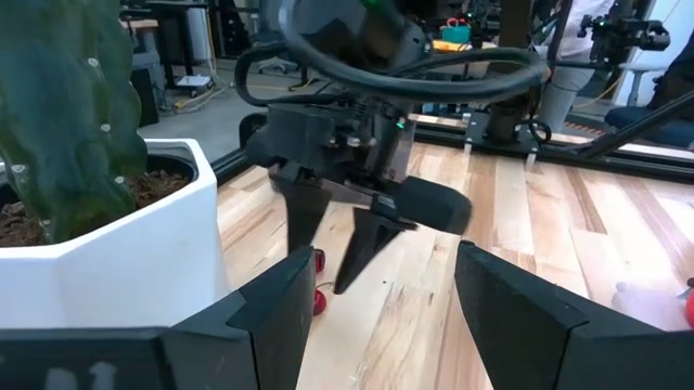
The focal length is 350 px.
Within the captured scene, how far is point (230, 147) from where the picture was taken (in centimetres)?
265.8

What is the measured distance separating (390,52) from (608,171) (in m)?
0.545

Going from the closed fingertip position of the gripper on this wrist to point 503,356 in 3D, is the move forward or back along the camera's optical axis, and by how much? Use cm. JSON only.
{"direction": "back", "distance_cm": 3.1}

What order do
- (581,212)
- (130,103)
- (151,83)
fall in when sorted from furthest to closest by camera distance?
(151,83), (581,212), (130,103)

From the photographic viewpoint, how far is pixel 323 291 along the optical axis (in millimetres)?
317

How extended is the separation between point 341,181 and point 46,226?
167mm

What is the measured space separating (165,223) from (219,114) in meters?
3.514

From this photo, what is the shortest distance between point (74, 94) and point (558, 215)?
1.646 ft

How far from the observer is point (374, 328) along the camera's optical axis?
284mm

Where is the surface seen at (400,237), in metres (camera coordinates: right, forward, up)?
(0.056, 0.397, -0.045)

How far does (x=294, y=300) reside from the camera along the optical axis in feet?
0.264

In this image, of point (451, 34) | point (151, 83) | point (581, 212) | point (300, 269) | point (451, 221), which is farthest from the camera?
point (151, 83)

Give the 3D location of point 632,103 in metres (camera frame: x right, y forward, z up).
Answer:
(2.090, 2.573, 0.704)

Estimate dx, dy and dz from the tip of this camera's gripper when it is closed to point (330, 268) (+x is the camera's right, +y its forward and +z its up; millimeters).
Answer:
(-30, 237, -50)

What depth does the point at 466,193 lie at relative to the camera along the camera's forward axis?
0.499 meters

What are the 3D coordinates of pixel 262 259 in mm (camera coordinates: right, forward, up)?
(-88, 354, -62)

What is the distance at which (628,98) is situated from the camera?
266.2 centimetres

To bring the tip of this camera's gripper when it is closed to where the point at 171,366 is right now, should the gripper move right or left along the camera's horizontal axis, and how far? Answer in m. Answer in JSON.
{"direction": "left", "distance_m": 0.029}

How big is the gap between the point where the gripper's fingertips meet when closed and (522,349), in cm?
4.7

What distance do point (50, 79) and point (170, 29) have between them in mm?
4168

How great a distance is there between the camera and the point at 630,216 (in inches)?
18.16

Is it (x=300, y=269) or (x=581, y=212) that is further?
(x=581, y=212)

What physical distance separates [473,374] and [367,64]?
228mm

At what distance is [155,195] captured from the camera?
0.653ft

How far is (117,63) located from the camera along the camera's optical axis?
15.5cm

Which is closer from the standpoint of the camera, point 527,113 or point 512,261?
point 512,261

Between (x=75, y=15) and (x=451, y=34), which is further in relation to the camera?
(x=451, y=34)
